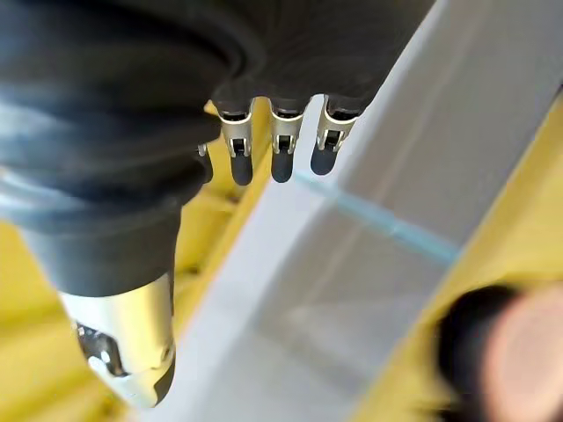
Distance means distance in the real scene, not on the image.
Distance from the point at x=169, y=79 to the point at x=332, y=36? Tell me briefly. -> 43 mm or so.
Distance from the point at x=255, y=31 to the point at x=281, y=23? Tell me briefly. -> 7 mm or so.
Distance from the point at x=234, y=103 to the point at x=212, y=128? Tell me briefly. -> 62 mm or so.
Along the viewing direction, how far away is the point at x=281, y=23? Tell me briefly. -> Around 64 mm.
